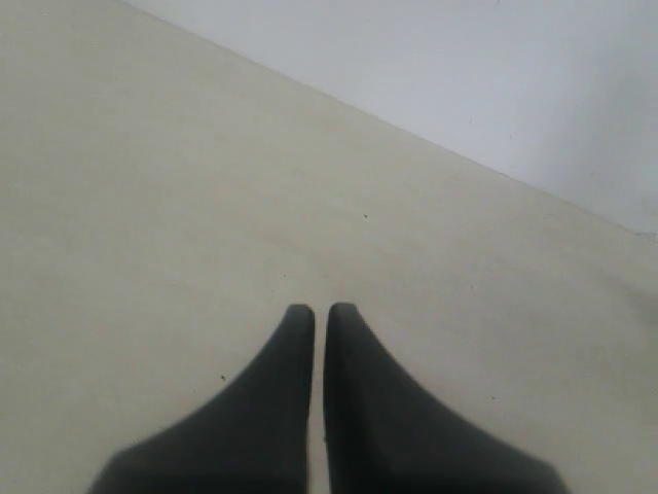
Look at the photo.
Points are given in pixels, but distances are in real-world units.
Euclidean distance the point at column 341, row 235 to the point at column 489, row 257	157 mm
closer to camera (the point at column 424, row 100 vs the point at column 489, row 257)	the point at column 489, row 257
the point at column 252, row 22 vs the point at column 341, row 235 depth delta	164 mm
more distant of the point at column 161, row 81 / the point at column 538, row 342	the point at column 161, row 81
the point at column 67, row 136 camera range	416 mm
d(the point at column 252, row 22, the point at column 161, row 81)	141 mm
